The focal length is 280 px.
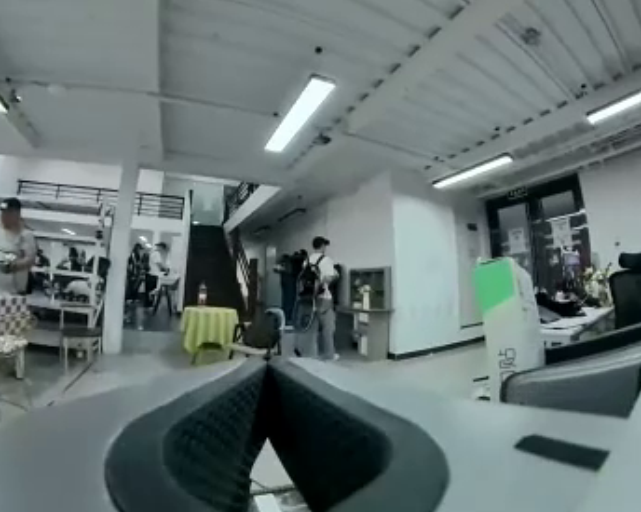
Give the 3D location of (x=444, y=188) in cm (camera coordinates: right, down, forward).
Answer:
(216.8, -111.4, 471.8)

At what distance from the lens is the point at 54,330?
8.004 feet

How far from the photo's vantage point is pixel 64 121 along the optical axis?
2.33 metres

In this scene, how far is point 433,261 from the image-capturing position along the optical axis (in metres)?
4.37

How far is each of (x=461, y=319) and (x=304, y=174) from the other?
11.518 feet

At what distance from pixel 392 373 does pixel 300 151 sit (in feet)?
10.14

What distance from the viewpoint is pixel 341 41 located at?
184.7 centimetres

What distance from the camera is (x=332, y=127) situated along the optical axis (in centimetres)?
310.3

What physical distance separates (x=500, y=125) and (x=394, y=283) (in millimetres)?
2441

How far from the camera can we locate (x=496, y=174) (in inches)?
174.12

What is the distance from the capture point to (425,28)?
1.71 m

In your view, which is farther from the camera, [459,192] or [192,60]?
[459,192]

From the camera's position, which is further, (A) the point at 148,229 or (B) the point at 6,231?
(A) the point at 148,229

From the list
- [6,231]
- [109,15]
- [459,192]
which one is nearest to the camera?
[109,15]

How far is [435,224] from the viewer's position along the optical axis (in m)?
4.48

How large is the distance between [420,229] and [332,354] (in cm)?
224.3

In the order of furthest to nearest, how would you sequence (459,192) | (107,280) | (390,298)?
(459,192) > (390,298) > (107,280)

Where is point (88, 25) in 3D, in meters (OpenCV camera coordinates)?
(-1.681, -1.741, 1.232)

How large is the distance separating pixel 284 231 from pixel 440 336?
3.83 metres

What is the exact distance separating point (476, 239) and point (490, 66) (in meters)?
3.52

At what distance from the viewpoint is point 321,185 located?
479.2 centimetres

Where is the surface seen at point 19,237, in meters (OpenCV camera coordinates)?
(-2.678, -0.091, 1.658)

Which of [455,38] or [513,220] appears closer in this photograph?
[455,38]
